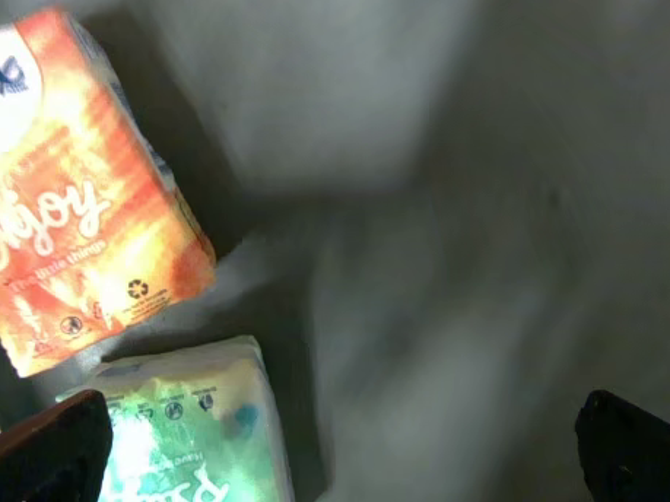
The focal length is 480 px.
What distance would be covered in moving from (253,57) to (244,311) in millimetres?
76

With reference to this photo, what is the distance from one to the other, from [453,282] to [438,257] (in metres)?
0.010

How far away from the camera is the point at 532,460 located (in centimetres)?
17.3

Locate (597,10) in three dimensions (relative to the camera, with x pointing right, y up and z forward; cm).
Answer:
(8.2, 7.5, 14.5)

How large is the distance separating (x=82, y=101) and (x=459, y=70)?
104mm

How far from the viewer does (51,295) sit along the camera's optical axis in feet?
0.364

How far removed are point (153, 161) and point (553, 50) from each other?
124 millimetres

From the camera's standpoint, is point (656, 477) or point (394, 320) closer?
point (656, 477)

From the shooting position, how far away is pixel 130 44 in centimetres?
13.2

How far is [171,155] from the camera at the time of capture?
5.48 inches

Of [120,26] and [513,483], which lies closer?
[120,26]

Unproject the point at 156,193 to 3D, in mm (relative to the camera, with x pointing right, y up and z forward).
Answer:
(-43, 14, 116)

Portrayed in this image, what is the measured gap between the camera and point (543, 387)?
168 millimetres

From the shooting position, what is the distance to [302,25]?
0.136m

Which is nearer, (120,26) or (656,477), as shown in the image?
(656,477)

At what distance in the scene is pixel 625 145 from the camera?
0.155 meters

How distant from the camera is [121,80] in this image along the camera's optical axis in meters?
0.134

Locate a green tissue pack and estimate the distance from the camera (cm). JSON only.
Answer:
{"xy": [183, 434], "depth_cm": 12.5}

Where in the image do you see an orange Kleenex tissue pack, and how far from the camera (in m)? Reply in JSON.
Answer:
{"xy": [29, 178], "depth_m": 0.106}
